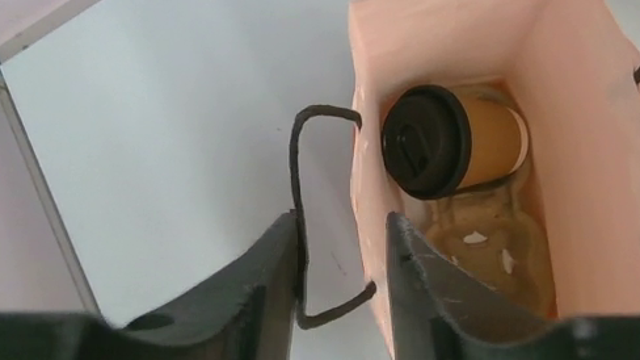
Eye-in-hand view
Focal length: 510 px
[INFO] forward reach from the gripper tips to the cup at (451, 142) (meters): 0.164
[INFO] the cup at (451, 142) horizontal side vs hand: right
